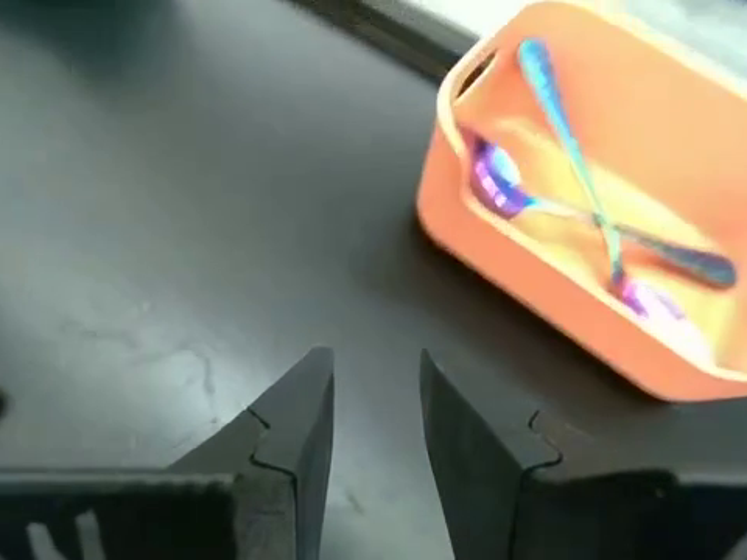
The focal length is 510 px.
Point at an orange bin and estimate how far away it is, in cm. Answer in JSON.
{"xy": [523, 288], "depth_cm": 24.9}
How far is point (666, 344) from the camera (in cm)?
20.9
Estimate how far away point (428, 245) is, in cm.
28.1
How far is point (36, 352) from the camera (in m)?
0.223
